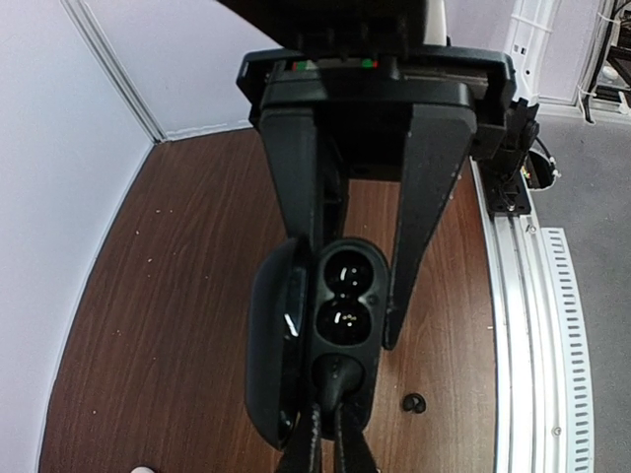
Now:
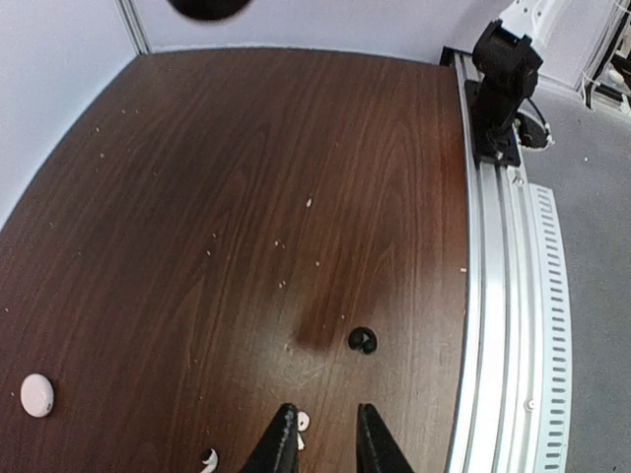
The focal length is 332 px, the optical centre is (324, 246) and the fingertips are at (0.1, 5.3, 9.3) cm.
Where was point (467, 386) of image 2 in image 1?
[503, 425]
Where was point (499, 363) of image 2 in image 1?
[528, 402]
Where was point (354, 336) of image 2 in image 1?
[407, 402]
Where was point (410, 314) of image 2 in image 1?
[450, 375]
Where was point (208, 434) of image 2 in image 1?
out of view
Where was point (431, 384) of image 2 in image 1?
[473, 429]
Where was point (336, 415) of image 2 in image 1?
[401, 466]
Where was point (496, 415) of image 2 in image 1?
[529, 445]
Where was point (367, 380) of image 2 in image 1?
[421, 435]
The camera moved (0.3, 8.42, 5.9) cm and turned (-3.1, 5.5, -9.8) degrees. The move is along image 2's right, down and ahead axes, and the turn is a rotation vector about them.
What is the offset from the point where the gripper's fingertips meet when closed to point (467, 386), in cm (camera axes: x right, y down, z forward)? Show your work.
In image 1: (503, 425)
Lens distortion: too large to triangulate
Depth ≈ 27.0 cm
Right of the camera ≈ 13.3 cm
Down from the camera ≈ 13.0 cm
From the fingertips = (right, down, depth) - fingertips = (13.3, 13.0, 27.0) - (0.1, 5.3, 9.3) = (13.2, 7.7, 17.7) cm
Would the fingertips close on that exact spot? no
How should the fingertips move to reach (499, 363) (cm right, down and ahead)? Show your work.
In image 1: (528, 402)
Lens distortion: too large to triangulate
Depth ≈ 27.7 cm
Right of the camera ≈ 16.9 cm
Down from the camera ≈ 11.2 cm
From the fingertips = (right, down, depth) - fingertips = (16.9, 11.2, 27.7) - (0.1, 5.3, 9.3) = (16.8, 5.9, 18.4) cm
Would the fingertips close on that exact spot? no
